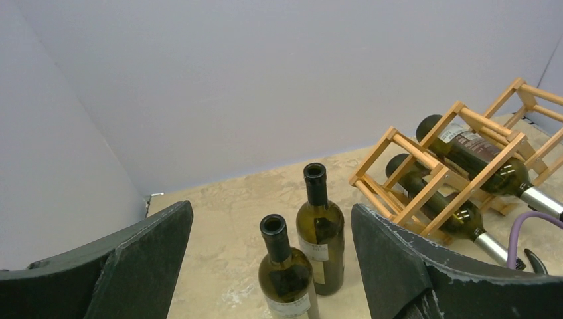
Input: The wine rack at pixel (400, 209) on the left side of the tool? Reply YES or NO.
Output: NO
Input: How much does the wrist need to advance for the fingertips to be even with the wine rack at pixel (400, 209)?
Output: 17.5 cm
